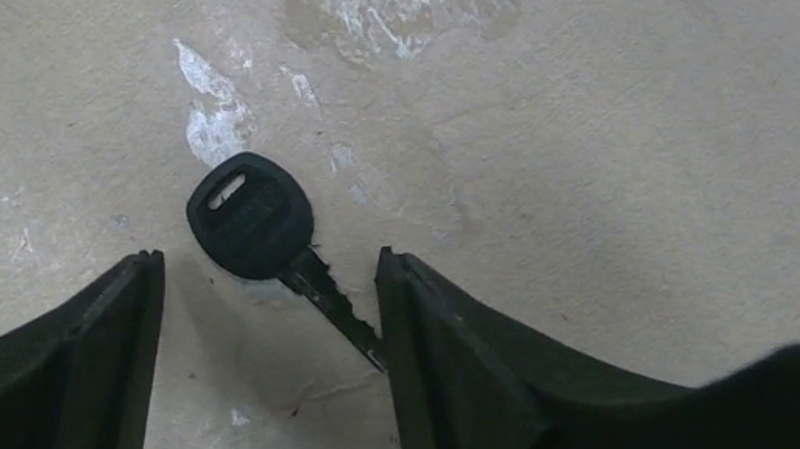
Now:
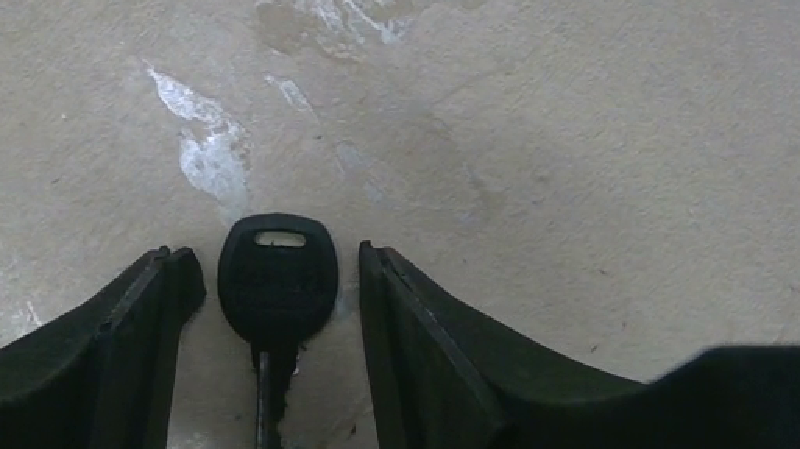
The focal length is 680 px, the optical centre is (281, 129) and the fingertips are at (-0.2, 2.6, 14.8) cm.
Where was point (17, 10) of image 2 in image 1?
out of view
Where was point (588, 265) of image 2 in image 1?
[552, 308]
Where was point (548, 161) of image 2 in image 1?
[533, 200]
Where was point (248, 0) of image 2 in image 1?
out of view
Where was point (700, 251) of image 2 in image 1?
[666, 319]
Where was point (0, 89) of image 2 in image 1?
[39, 31]
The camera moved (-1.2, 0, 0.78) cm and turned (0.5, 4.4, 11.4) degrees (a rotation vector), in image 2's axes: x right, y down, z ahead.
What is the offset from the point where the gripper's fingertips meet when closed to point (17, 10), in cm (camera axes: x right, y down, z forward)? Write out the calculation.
Same point in image 1: out of view, so can't triangulate
Depth by eye ≈ 15.8 cm
Right of the camera = (x - centre x) × depth / focal length = (17 - 281) × 15.8 / 680 = -6.1 cm
Down from the camera = (y - centre y) × depth / focal length = (10 - 129) × 15.8 / 680 = -2.8 cm
From the fingertips = (right, down, depth) - fingertips = (-6.1, -2.8, 15.8) - (-0.2, 2.6, 14.8) = (-5.9, -5.4, 1.0) cm
Would closing now pinch that exact spot? no
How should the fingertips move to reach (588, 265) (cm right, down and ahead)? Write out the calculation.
Same point in image 1: (552, 308)
Lens distortion: small
With the camera's turn undone = (552, 308) rotated by (-0.5, -4.4, -11.4) degrees = (523, 259)
Shift in x = 523 - 588 = -65 px
Pixels from centre = 523 - 281 = 242 px
Depth = (focal length × move right - pixels from centre × move ahead) / shift = (680 × (-1.2) - 242 × 0.78) / (-65) = (-816 - 188.76) / (-65) = -1004.76 / (-65) = 15.5 cm
Right of the camera = (x - centre x) × depth / focal length = (588 - 281) × 15.5 / 680 = 7.0 cm
Down from the camera = (y - centre y) × depth / focal length = (265 - 129) × 15.5 / 680 = 3.1 cm
From the fingertips = (right, down, depth) - fingertips = (7.0, 3.1, 15.5) - (-0.2, 2.6, 14.8) = (7.2, 0.5, 0.7) cm
Would closing now pinch that exact spot? no
